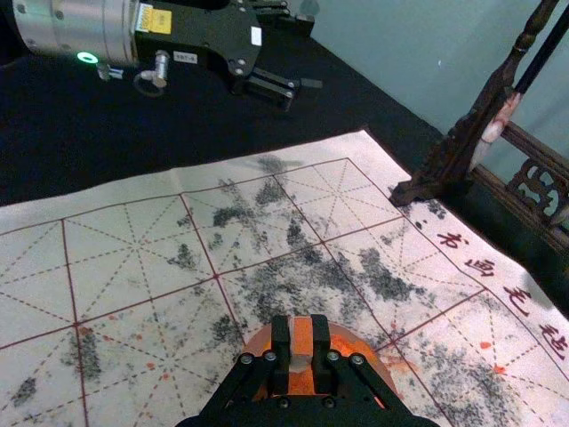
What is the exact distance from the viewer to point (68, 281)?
0.25 metres

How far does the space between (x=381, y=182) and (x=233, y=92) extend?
0.19 m

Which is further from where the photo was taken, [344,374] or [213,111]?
[213,111]

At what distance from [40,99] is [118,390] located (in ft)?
1.20

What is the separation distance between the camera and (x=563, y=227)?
26.8cm

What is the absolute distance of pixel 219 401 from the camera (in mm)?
110

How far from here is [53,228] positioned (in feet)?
0.92

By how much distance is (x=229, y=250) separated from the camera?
0.29 metres

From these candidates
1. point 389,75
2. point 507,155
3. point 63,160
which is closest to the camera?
point 63,160

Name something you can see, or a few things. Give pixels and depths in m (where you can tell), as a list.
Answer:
- small block (303, 335): 0.145 m
- dish (353, 346)

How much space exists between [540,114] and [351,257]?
0.863 ft

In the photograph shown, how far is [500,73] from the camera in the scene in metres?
0.28

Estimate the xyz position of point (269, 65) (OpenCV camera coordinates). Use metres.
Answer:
(-0.020, -0.235, 0.553)

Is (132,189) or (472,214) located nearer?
(132,189)

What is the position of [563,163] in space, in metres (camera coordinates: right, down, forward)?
(0.205, -0.037, 0.253)

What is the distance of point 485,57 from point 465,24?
0.05 meters

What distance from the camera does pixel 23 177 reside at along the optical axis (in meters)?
0.32

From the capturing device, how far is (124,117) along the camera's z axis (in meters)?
0.40
